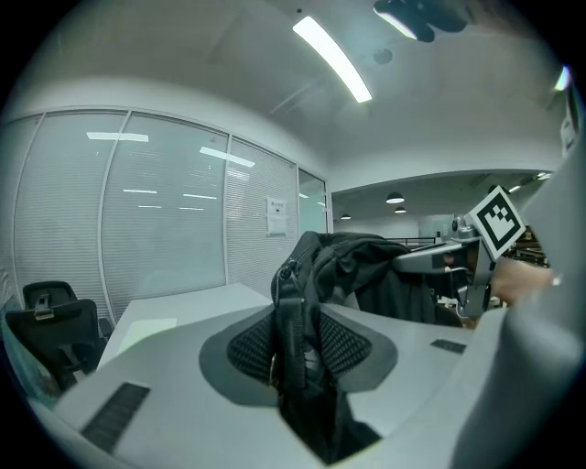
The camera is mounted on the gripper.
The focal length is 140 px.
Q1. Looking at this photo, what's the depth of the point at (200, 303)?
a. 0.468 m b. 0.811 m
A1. b. 0.811 m

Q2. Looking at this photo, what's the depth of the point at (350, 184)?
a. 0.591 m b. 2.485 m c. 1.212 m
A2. b. 2.485 m

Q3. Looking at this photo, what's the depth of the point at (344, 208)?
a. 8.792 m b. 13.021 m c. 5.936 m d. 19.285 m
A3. c. 5.936 m

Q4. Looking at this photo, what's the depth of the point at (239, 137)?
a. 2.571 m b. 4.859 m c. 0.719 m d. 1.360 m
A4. d. 1.360 m

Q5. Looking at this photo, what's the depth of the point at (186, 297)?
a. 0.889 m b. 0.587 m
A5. a. 0.889 m

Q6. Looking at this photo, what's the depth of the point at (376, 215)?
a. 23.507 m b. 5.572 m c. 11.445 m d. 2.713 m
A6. b. 5.572 m

